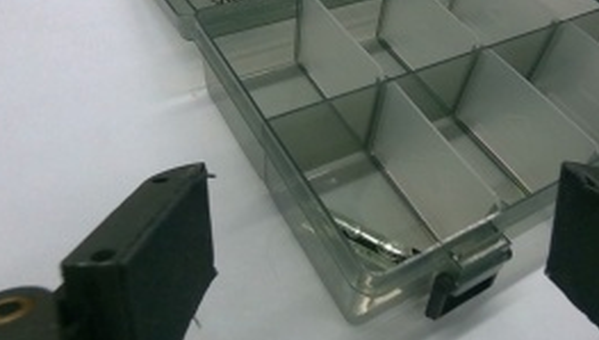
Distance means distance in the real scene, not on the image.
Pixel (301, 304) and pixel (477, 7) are 179 millimetres apart.
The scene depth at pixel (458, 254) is 142 millimetres.
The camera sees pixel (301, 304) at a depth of 169 millimetres.
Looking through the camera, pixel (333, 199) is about 195 millimetres away.
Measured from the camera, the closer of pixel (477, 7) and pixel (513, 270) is pixel (513, 270).
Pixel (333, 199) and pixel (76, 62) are 137 millimetres apart.
